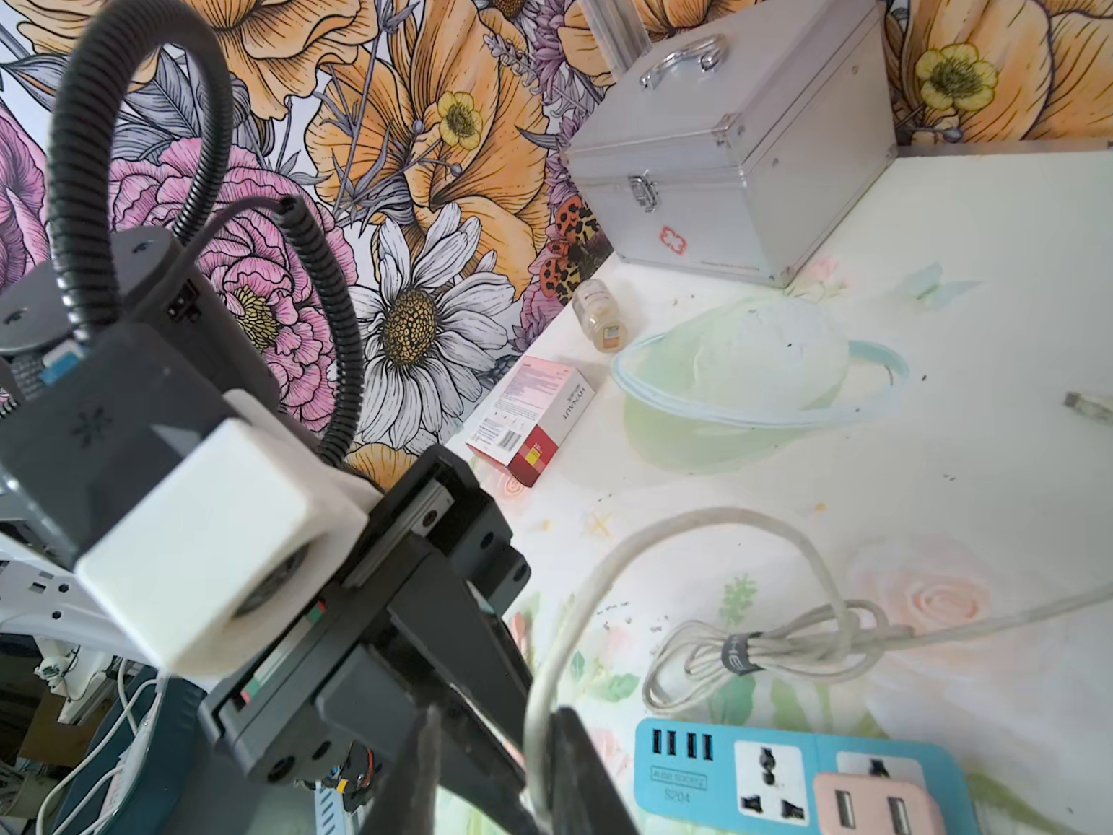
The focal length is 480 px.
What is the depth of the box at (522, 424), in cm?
52.0
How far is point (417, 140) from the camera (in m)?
0.610
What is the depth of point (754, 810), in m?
0.264
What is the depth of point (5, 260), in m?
0.510
